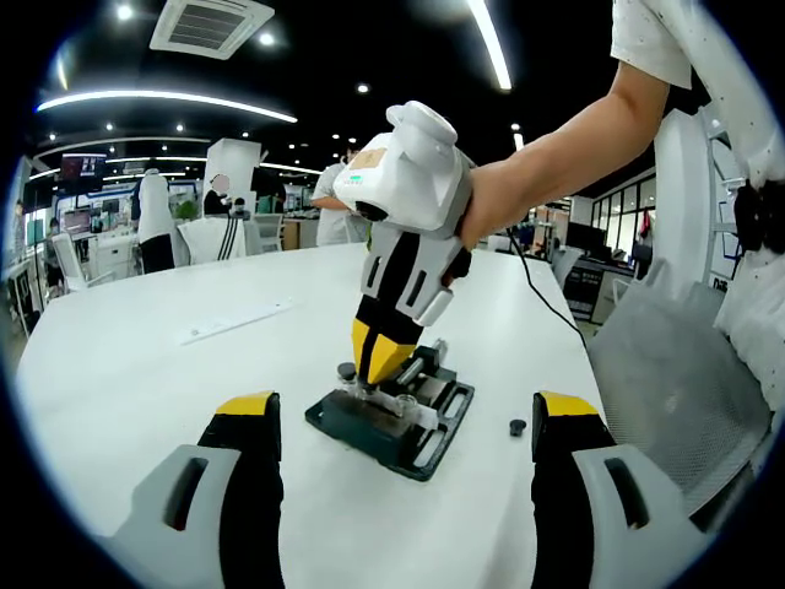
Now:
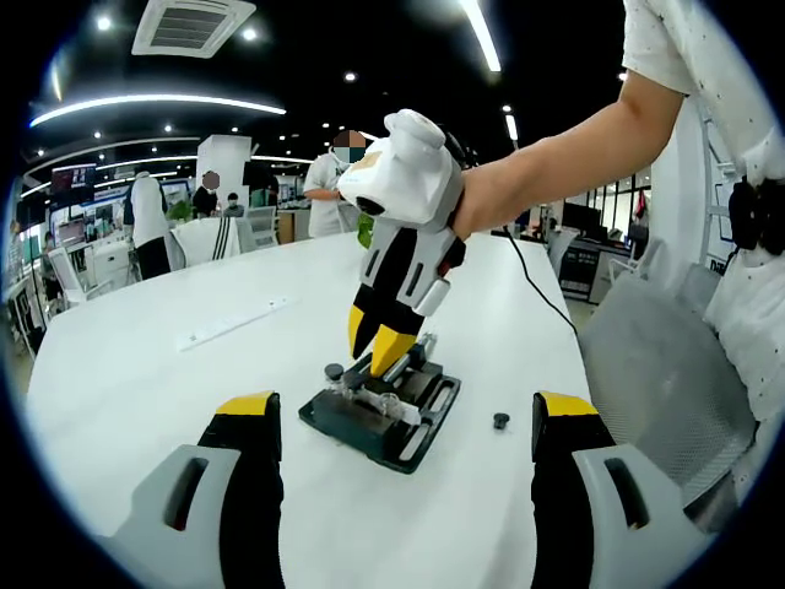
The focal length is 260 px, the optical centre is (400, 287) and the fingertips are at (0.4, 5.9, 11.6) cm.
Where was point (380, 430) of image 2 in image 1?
[396, 432]
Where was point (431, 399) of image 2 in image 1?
[445, 405]
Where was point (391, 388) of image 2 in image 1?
[407, 390]
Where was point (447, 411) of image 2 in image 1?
[461, 418]
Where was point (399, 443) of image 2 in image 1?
[413, 449]
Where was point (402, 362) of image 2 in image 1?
[416, 366]
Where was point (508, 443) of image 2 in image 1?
[522, 449]
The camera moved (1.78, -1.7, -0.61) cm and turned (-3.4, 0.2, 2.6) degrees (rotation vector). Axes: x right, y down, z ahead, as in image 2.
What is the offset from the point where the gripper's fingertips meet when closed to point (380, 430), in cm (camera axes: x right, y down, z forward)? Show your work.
In image 1: (396, 432)
Lens distortion: too large to triangulate
Depth ≈ 19.8 cm
Right of the camera ≈ -1.7 cm
Down from the camera ≈ 12.2 cm
From the fingertips = (right, down, depth) - fingertips = (-1.7, 12.2, 19.8) - (0.4, 5.9, 11.6) = (-2.1, 6.3, 8.2) cm
Between the fingers? no
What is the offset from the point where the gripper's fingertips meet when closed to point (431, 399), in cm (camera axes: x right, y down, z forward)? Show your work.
In image 1: (445, 405)
Lens distortion: too large to triangulate
Depth ≈ 29.3 cm
Right of the camera ≈ 3.7 cm
Down from the camera ≈ 13.6 cm
From the fingertips = (right, down, depth) - fingertips = (3.7, 13.6, 29.3) - (0.4, 5.9, 11.6) = (3.3, 7.7, 17.7) cm
Between the fingers? no
